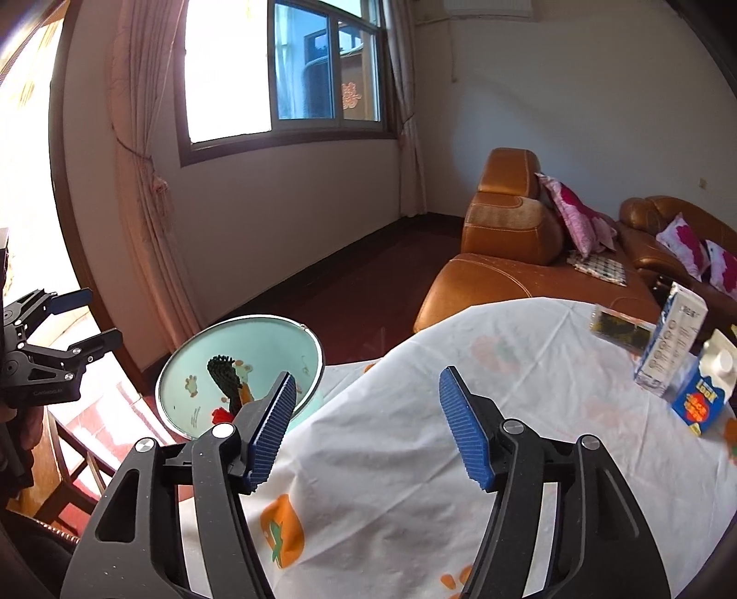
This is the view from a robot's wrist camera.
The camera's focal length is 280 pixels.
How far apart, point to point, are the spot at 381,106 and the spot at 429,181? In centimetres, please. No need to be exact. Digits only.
88
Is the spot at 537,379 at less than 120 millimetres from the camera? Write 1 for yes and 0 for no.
0
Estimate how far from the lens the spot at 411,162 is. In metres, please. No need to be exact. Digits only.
2.28
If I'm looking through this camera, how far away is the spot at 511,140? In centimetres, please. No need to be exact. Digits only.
195
